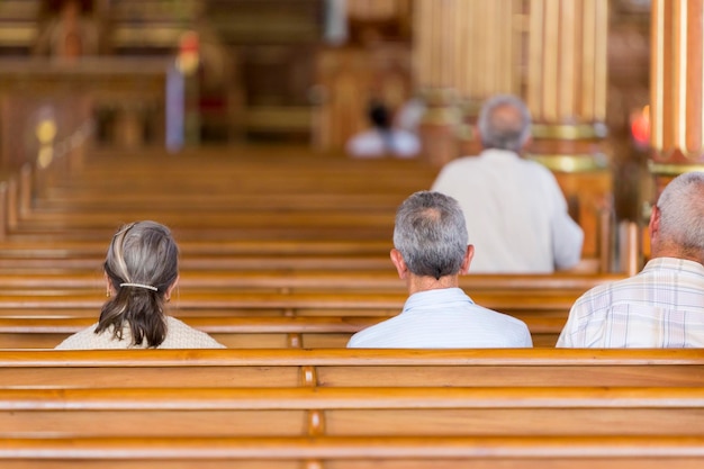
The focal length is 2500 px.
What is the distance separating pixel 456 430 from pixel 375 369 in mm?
537

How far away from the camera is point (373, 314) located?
7.58 metres

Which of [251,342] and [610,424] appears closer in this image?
[610,424]

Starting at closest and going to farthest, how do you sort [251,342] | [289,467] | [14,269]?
[289,467] < [251,342] < [14,269]

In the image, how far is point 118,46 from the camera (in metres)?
31.1

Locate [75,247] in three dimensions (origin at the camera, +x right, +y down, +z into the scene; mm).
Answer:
(-1096, 54, 9922)

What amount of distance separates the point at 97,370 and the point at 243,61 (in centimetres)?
2654

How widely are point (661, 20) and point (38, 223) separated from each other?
399 centimetres

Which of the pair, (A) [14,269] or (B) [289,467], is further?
(A) [14,269]

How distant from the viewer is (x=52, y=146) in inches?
936

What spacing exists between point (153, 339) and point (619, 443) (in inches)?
61.4

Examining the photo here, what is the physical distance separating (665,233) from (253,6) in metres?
26.5

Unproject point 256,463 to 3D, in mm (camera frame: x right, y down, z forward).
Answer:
(-166, 402, 4375)

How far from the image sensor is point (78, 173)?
15750 mm

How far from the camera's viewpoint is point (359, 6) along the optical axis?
28781 millimetres

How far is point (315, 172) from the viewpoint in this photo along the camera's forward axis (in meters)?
16.4

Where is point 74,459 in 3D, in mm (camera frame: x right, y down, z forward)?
(-488, 396, 4398)

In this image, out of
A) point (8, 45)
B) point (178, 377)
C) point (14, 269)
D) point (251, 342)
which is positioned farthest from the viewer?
point (8, 45)

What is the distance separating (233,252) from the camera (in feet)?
33.2

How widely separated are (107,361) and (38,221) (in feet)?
22.0

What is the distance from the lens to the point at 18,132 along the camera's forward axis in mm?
24266

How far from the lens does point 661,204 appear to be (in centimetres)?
600

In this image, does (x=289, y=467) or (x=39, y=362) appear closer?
(x=289, y=467)
